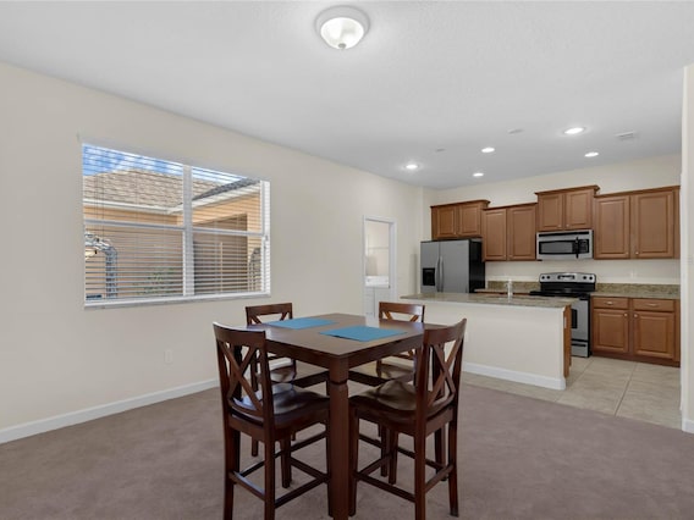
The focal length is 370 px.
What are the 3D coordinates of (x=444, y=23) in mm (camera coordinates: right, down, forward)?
(568, -1389, 2200)

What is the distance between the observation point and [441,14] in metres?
2.12

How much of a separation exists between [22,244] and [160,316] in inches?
45.4

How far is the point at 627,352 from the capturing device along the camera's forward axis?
485 cm

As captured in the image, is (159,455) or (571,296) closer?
(159,455)

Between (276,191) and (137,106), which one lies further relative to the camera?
(276,191)

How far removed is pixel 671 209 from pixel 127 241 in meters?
6.19

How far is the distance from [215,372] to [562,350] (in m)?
3.52

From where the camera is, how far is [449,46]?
2.43 meters

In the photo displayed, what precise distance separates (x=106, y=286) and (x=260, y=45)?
7.50ft

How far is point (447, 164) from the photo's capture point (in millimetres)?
5238

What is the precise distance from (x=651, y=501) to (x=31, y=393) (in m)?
3.98

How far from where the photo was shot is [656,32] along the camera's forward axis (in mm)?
2322

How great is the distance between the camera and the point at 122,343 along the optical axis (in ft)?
10.3

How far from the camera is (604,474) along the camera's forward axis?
7.36 ft

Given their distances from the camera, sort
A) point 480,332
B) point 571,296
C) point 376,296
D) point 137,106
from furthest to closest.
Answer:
point 376,296 → point 571,296 → point 480,332 → point 137,106

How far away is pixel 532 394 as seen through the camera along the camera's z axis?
360cm

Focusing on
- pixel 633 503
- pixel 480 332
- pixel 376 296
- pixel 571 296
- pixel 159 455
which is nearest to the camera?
pixel 633 503

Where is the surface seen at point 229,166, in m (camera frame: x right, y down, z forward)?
(-1.24, -0.98, 3.88)

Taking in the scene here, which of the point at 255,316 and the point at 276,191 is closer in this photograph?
the point at 255,316

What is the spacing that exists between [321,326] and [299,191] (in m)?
2.59

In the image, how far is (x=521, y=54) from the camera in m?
2.52

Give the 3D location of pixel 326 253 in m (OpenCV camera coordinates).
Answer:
(-0.27, -0.09, 4.93)
